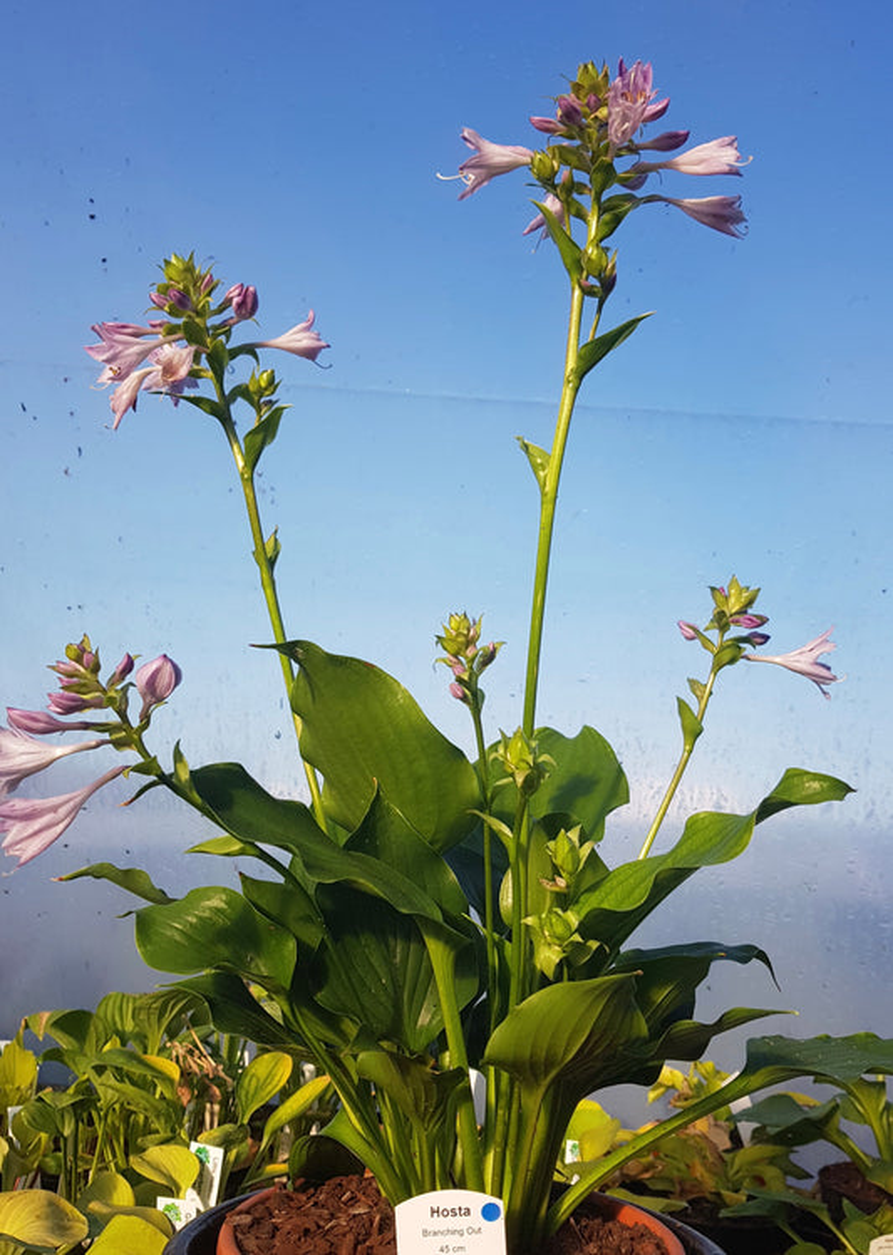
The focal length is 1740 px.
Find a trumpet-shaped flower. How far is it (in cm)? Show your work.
Position in the image: (699, 160)
Edges: (629, 171), (739, 154)
Size in the image = sqrt((739 - 629)**2 + (171 - 154)**2) = 111 px
Physical size ~ 5.0 cm
Distance from the camera = focal length * physical size / size in the image = 1740 * 5.0 / 111 = 78.4 cm
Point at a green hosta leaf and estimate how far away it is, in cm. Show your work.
Position in the image: (691, 857)
Edges: (580, 927), (831, 776)
Size in the image = sqrt((831 - 580)**2 + (927 - 776)**2) = 293 px
Physical size ~ 12.4 cm
Distance from the camera = focal length * physical size / size in the image = 1740 * 12.4 / 293 = 73.6 cm
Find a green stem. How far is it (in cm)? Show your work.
Position in the image: (548, 508)
Edges: (525, 733), (578, 287)
Size in the image = sqrt((578 - 525)**2 + (733 - 287)**2) = 449 px
Physical size ~ 19.6 cm
Distance from the camera = focal length * physical size / size in the image = 1740 * 19.6 / 449 = 76.0 cm
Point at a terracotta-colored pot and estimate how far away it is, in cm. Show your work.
Position in the image: (622, 1212)
Edges: (170, 1242), (712, 1242)
Size in the image = 712 - 170 = 542 px
Physical size ~ 24.4 cm
Distance from the camera = focal length * physical size / size in the image = 1740 * 24.4 / 542 = 78.3 cm
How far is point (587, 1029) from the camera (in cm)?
69.9
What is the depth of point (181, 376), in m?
0.78
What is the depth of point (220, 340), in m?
0.77
